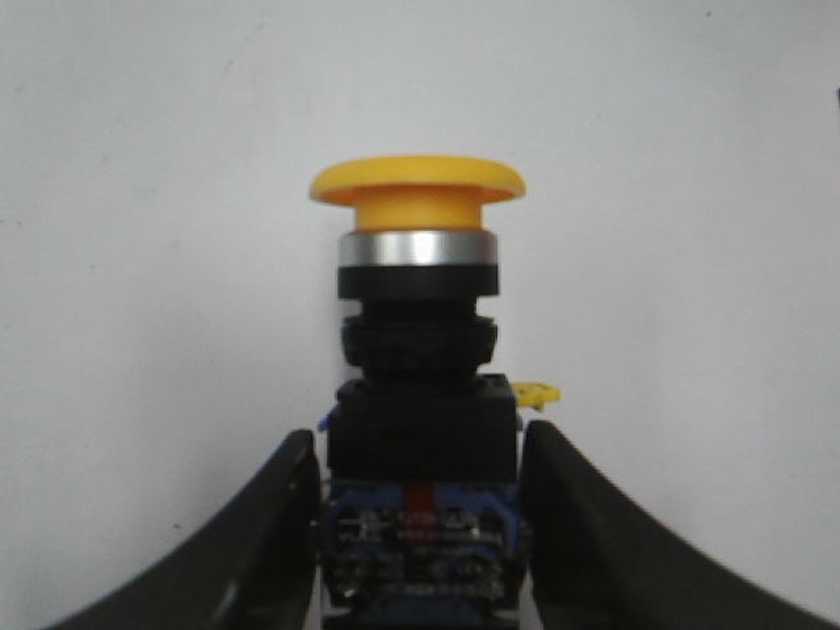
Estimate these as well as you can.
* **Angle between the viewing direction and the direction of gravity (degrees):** 7 degrees
